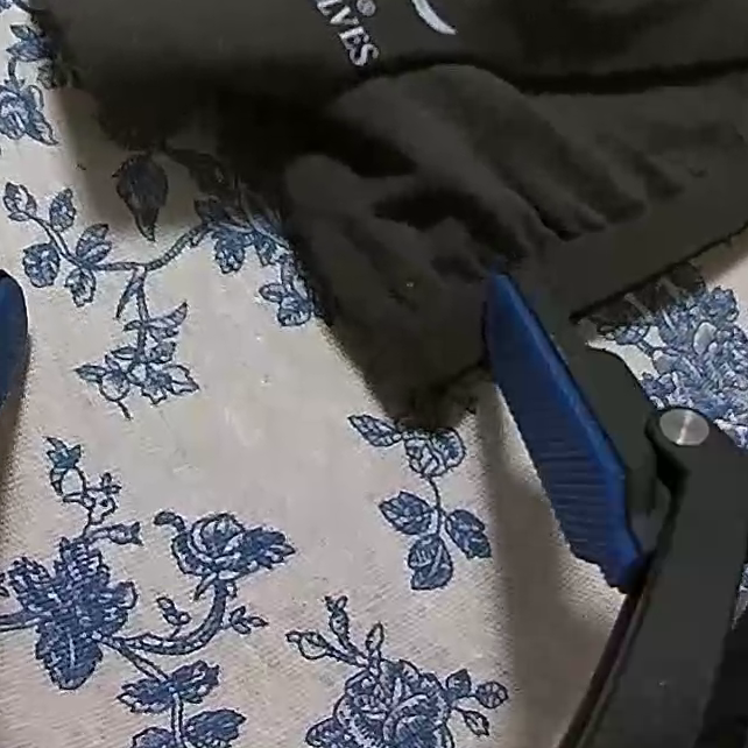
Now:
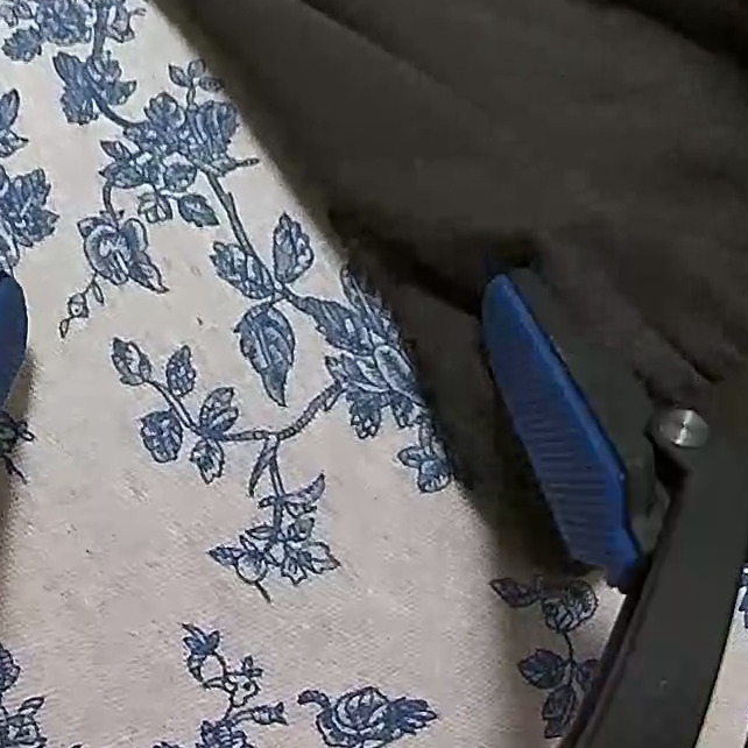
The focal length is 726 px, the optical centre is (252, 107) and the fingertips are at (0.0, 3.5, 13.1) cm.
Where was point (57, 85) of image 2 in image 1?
out of view
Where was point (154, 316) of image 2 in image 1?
[42, 163]
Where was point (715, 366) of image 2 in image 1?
[572, 222]
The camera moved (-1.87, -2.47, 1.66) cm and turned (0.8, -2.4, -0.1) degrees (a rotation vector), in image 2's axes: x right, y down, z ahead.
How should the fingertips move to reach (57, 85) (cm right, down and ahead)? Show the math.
Match in image 1: out of view, so can't triangulate
Depth ≈ 16.5 cm
Right of the camera = (x - centre x) × depth / focal length = (57 - 252) × 16.5 / 726 = -4.4 cm
Down from the camera = (y - centre y) × depth / focal length = (85 - 107) × 16.5 / 726 = -0.5 cm
Offset = (right, down, depth) - fingertips = (-4.4, -0.5, 16.5) - (0.0, 3.5, 13.1) = (-4.4, -4.0, 3.4) cm
Would closing now pinch that exact spot? no
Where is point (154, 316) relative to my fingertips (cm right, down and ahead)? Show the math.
Match in image 1: (42, 163)
Lens distortion: small
With the camera's turn undone = (42, 163) rotated by (-0.8, 2.4, 0.1) degrees = (74, 172)
Shift in y = 172 - 316 = -144 px
Pixels from centre = 172 - 107 = 65 px
Depth = (focal length × move down - pixels from centre × move ahead) / shift = (726 × (-2.47) - 65 × 1.66) / (-144) = (-1793.22 - 107.9) / (-144) = -1901.12 / (-144) = 13.2 cm
Right of the camera = (x - centre x) × depth / focal length = (154 - 252) × 13.2 / 726 = -1.8 cm
Down from the camera = (y - centre y) × depth / focal length = (316 - 107) × 13.2 / 726 = 3.8 cm
Offset = (right, down, depth) - fingertips = (-1.8, 3.8, 13.2) - (0.0, 3.5, 13.1) = (-1.8, 0.3, 0.1) cm
Would closing now pinch that exact spot? yes
